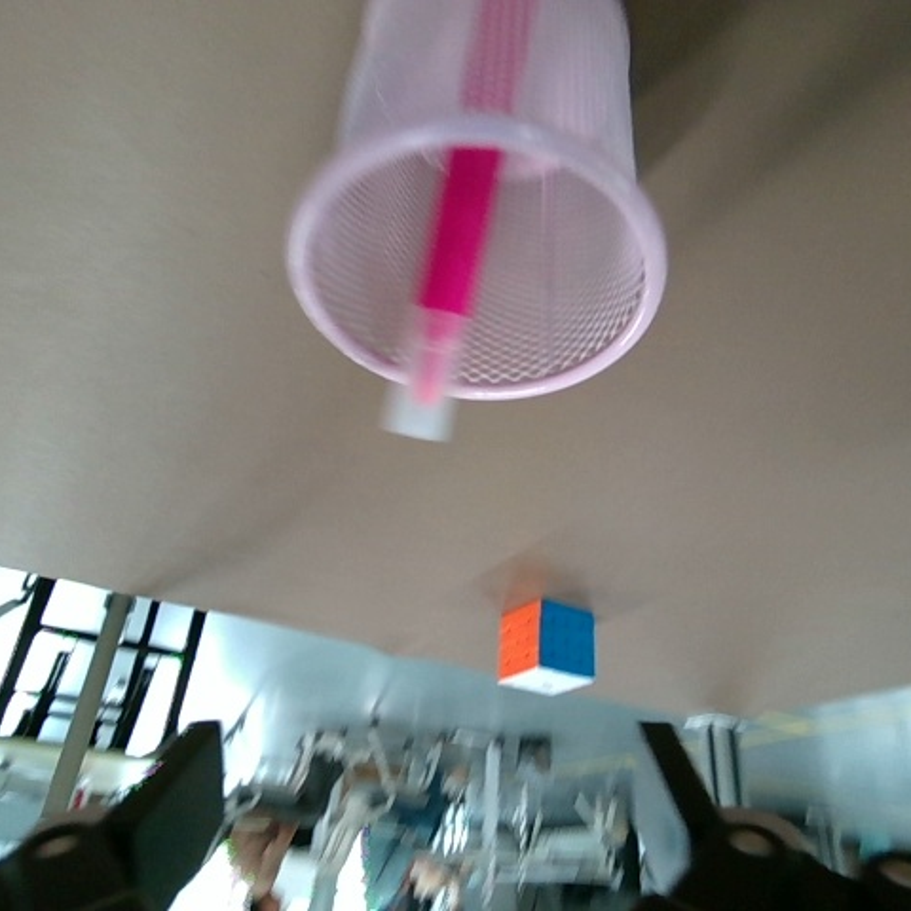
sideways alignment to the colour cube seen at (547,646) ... 0.063 m to the right
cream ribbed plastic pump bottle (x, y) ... no cream ribbed plastic pump bottle in view
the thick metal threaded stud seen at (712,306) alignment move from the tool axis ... thick metal threaded stud not visible
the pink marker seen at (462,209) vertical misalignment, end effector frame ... 0.126 m up
